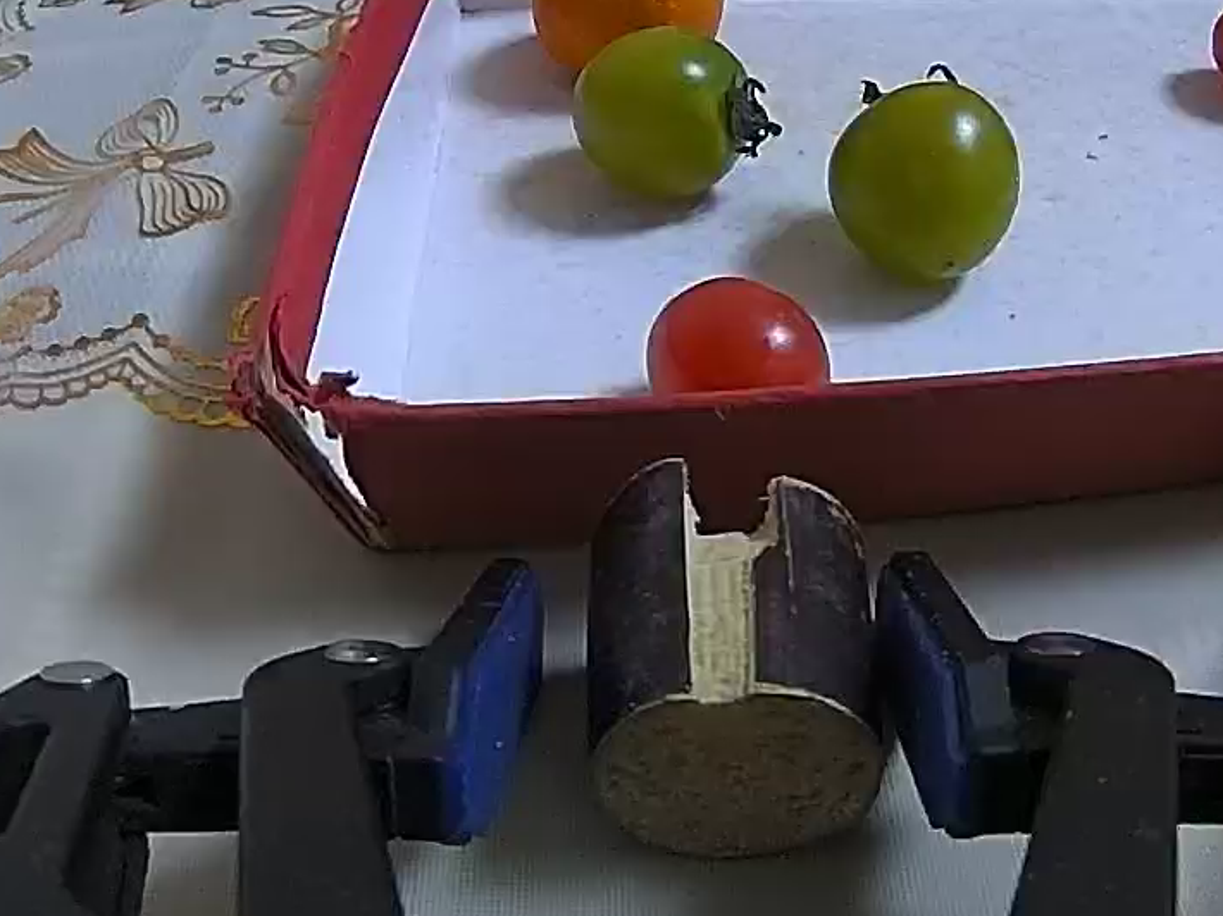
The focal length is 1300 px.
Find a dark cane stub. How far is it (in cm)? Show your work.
Location: (732, 663)
Opposite edges: (590, 660), (874, 655)
Apparent span = √((874 − 590)² + (660 − 655)²) = 284 px
Actual span ≈ 3.0 cm
Distance from the camera = focal length × actual span / apparent span = 1300 × 3.0 / 284 = 13.7 cm
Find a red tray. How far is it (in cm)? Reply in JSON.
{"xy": [1068, 422], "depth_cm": 17.1}
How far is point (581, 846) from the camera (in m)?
0.14
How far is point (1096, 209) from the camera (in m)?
0.25
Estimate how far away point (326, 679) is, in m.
0.09
